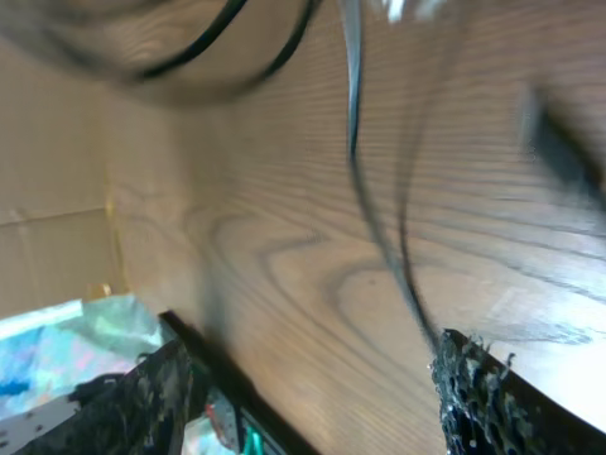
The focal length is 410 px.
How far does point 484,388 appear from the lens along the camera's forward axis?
0.229 ft

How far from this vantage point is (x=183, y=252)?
56.1cm

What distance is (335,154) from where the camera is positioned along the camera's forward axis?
10.17 inches

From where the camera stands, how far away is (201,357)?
0.533m

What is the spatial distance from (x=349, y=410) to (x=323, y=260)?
0.371ft

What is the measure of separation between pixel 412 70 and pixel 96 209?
902mm

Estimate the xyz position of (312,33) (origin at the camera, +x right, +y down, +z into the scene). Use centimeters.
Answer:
(0.6, -12.0, 25.3)

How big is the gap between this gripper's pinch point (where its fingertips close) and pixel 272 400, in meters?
0.351

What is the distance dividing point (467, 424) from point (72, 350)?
109.4 centimetres

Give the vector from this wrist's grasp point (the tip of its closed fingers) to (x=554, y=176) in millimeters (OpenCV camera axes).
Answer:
(96, -54, 60)

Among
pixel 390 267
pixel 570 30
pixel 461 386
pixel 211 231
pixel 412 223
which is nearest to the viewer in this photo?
pixel 461 386

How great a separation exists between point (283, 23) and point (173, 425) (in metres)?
0.263

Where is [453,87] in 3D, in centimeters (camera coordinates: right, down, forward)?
(6.7, -6.2, 18.1)

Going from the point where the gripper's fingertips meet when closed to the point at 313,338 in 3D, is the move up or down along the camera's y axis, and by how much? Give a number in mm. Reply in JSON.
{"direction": "down", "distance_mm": 53}

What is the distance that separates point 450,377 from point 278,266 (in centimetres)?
26.8

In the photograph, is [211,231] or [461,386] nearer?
[461,386]

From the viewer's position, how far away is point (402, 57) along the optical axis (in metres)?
0.201

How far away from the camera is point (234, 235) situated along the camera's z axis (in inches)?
16.25

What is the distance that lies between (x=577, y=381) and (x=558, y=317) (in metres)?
0.026

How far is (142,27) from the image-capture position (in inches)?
20.42

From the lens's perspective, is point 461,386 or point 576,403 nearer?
point 461,386

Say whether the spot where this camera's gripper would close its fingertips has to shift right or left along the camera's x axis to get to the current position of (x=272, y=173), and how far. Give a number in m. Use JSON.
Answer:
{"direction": "left", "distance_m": 0.024}

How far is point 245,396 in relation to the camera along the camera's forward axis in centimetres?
45.4

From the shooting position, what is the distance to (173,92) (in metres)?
0.472

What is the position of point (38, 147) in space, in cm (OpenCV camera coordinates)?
(-55.0, -16.7, 84.2)

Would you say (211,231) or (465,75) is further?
(211,231)

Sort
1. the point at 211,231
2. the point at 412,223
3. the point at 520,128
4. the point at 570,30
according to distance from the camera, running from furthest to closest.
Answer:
the point at 211,231
the point at 412,223
the point at 520,128
the point at 570,30
